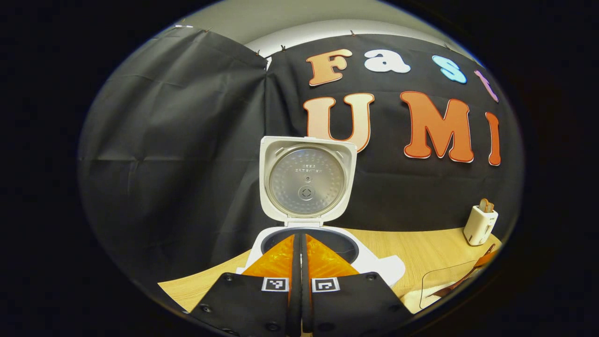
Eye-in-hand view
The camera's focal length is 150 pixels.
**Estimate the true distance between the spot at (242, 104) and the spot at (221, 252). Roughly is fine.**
Around 92 centimetres.

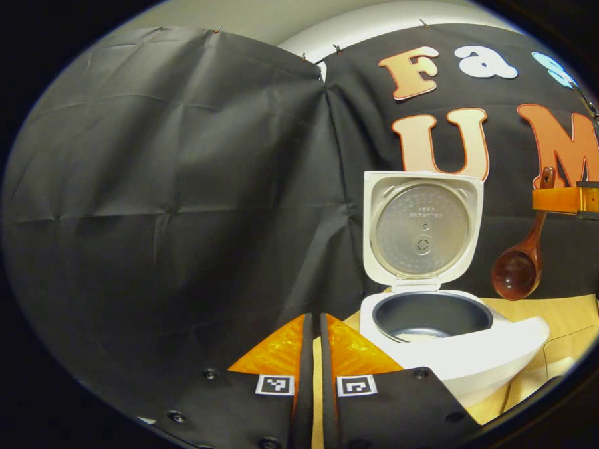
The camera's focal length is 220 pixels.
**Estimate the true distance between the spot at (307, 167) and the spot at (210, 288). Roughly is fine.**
Around 62 centimetres.

